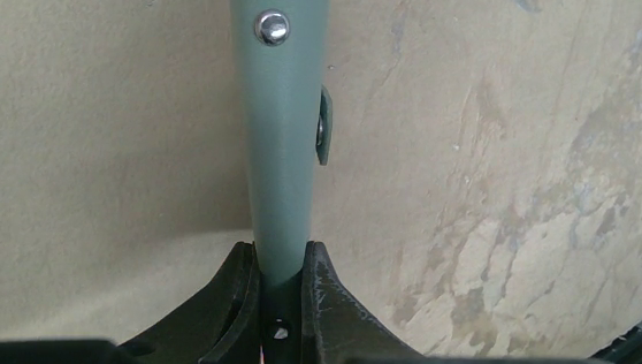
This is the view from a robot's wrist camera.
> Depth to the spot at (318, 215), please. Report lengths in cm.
Approximately 20.5cm
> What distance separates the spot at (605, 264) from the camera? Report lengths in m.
Approximately 0.332m
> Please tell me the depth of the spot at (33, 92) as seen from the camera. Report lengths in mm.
Approximately 144mm
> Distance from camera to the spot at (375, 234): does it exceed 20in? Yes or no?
No
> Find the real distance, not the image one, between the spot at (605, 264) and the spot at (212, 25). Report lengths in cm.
Approximately 30.0cm
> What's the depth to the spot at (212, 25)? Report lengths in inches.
Approximately 6.6in
